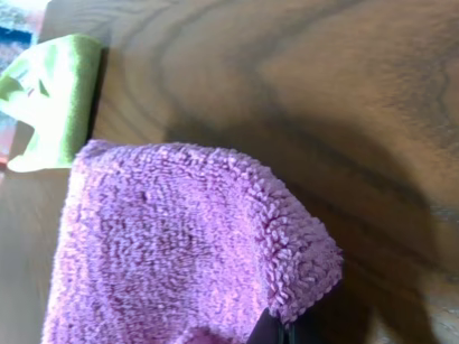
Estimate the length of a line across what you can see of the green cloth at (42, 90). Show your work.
Physical size ≈ 13.4 cm
Edge pixels: (29, 171), (51, 41)
Size in pixels = √((51 − 29)² + (171 − 41)²) = 132 px
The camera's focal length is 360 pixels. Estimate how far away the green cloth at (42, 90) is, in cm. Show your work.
Depth = focal length × physical size / size in pixels = 360 × 13.4 / 132 = 36.5 cm
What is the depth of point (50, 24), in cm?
60.4
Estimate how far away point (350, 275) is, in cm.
11.2
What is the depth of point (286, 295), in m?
0.097
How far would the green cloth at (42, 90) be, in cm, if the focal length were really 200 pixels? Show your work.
Depth = focal length × physical size / size in pixels = 200 × 13.4 / 132 = 20.3 cm
